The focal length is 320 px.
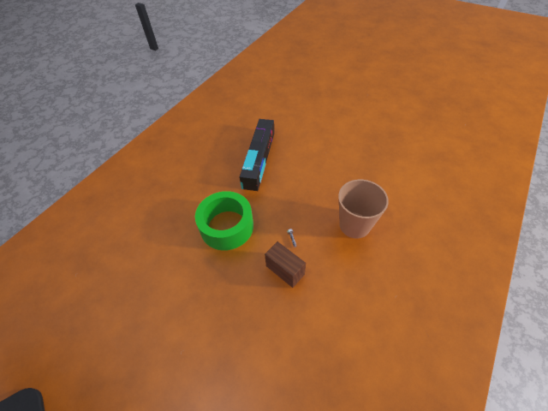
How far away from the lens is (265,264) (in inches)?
23.12

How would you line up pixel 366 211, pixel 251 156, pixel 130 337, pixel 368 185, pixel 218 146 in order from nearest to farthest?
1. pixel 130 337
2. pixel 368 185
3. pixel 366 211
4. pixel 251 156
5. pixel 218 146

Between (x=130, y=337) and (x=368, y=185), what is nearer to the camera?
(x=130, y=337)

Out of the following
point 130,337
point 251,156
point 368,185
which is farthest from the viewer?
point 251,156

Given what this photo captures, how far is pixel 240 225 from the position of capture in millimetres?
593

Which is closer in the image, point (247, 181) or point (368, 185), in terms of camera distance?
point (368, 185)

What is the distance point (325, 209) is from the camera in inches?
26.28

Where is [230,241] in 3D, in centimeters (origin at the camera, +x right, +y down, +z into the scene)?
(-7.9, 6.5, 59.4)

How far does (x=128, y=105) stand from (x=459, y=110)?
5.813ft

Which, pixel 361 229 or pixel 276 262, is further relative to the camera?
pixel 361 229

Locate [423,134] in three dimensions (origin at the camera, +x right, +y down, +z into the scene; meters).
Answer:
(0.366, -0.173, 0.790)

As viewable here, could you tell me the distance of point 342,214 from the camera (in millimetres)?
579

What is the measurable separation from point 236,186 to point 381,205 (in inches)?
12.09

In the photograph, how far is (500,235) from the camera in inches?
24.35

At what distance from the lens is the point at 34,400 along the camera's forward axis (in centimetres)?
47.0

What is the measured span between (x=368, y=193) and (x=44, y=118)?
2.040m

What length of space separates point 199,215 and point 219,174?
0.508 feet

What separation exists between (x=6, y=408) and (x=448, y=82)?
1.176 m

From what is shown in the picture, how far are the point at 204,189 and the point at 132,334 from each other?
1.032ft

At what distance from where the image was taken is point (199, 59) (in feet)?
7.276

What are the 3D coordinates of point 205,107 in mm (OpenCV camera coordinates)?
(-188, -268, 883)

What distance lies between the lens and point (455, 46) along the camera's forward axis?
1.027 metres

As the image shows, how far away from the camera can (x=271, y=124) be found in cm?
76.8
